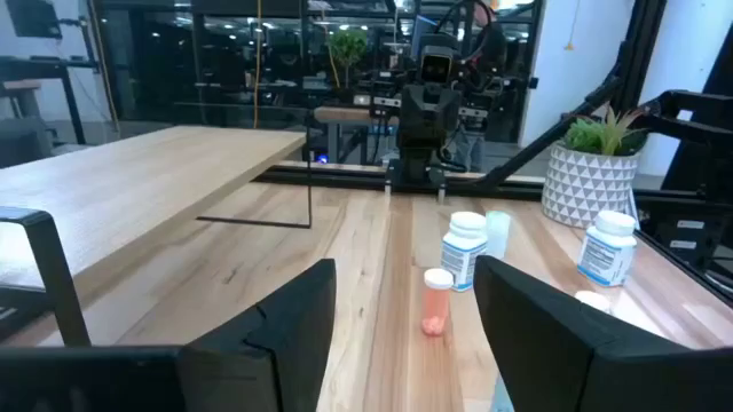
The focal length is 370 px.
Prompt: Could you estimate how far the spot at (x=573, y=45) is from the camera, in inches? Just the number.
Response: 137.5

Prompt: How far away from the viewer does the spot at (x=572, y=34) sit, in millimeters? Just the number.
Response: 3468

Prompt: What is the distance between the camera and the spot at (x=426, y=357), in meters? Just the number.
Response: 0.330

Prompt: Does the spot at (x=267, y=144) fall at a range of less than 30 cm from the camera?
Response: Nope.

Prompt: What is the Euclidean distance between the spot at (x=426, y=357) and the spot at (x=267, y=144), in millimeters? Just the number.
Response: 301

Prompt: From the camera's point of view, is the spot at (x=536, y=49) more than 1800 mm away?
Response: Yep.

